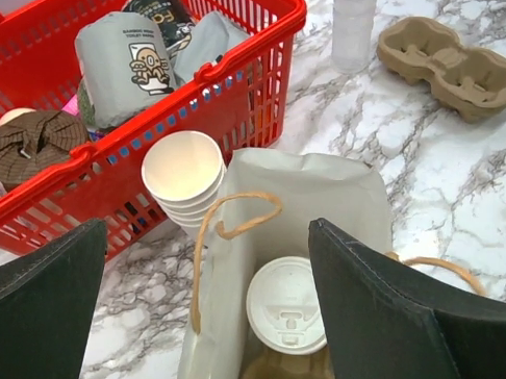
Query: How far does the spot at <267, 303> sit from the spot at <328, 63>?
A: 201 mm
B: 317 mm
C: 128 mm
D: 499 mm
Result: D: 499 mm
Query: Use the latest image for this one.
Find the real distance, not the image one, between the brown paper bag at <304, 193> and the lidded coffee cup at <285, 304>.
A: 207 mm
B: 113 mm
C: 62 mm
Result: B: 113 mm
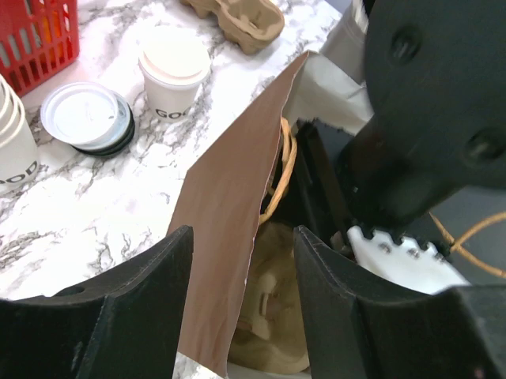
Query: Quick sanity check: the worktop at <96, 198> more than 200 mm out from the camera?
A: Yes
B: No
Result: A: Yes
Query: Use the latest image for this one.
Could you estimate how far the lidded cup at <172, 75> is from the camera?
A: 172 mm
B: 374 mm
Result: B: 374 mm
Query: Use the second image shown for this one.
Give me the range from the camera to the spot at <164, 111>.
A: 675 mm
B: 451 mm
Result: B: 451 mm
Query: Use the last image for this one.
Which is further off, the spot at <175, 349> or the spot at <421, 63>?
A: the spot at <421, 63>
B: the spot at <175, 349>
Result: B: the spot at <175, 349>
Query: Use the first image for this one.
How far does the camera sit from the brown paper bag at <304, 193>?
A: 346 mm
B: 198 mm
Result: A: 346 mm
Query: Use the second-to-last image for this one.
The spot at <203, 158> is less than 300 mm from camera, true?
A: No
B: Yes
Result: A: No
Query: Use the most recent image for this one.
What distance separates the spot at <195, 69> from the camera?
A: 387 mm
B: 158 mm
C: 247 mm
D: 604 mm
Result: A: 387 mm
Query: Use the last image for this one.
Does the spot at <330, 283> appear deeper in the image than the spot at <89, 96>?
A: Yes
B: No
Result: B: No
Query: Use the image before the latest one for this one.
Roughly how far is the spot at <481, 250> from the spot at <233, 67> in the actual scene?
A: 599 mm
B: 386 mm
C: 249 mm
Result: B: 386 mm
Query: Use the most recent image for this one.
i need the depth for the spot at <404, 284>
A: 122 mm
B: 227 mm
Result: A: 122 mm
